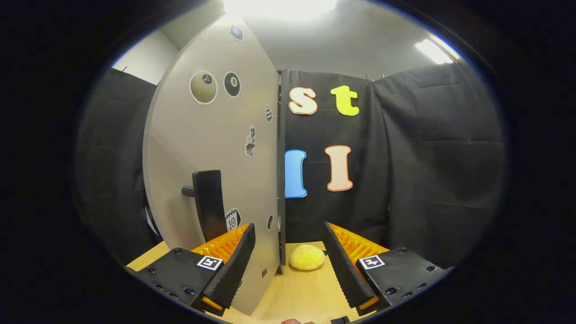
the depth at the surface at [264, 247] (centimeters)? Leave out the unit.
33.7
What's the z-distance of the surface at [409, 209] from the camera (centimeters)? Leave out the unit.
58.6
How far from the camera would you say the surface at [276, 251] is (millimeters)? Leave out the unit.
420
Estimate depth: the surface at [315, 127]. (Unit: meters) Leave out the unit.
0.860
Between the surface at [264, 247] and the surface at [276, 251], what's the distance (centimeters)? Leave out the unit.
11.5
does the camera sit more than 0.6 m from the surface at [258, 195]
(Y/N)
N
